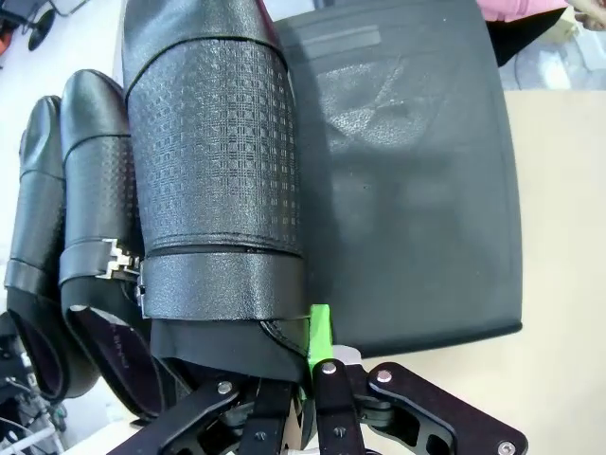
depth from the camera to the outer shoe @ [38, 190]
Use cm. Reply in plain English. The outer shoe @ [38, 190] is at a depth of 22 centimetres.
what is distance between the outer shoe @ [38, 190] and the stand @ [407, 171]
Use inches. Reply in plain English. The outer shoe @ [38, 190] and the stand @ [407, 171] are 11 inches apart.
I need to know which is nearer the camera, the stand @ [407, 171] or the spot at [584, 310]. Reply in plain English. From the camera's viewpoint, the closer of the stand @ [407, 171] and the spot at [584, 310] is the stand @ [407, 171].
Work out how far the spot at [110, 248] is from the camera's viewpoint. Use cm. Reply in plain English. The spot at [110, 248] has a depth from the camera of 18 centimetres.
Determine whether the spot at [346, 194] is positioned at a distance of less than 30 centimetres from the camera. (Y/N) Y.
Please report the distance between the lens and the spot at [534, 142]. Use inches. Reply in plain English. The spot at [534, 142] lies at roughly 11 inches from the camera.
